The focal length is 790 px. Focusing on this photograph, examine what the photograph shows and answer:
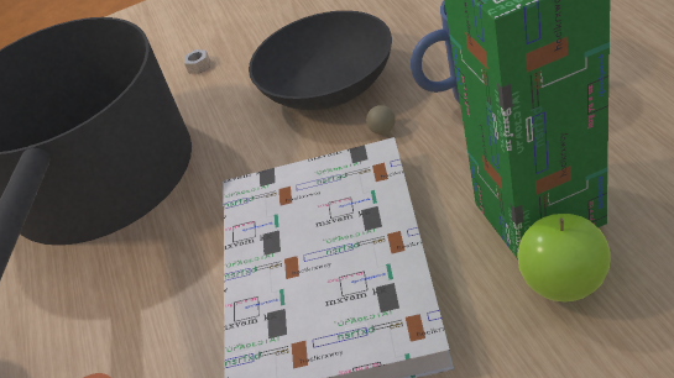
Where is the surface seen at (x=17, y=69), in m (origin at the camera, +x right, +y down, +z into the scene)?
(-0.319, -0.119, 0.789)

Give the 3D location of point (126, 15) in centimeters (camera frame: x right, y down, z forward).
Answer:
(-27.0, -22.3, 101.7)

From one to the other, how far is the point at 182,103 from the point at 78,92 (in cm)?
10.8

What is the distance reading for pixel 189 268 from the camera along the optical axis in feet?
2.16

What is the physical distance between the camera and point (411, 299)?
1.808 ft

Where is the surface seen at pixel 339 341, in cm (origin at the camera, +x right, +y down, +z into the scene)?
(0.2, 10.6, 53.9)

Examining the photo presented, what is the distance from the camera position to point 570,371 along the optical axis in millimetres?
509

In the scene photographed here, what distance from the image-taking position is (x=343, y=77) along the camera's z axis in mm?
800

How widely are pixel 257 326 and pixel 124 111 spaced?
229mm

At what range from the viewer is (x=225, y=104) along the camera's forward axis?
82.1 centimetres

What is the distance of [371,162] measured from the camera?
66.6 cm

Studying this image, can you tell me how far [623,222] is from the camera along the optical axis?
587 mm

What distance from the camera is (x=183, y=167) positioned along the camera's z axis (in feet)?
2.47

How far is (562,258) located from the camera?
0.51 m
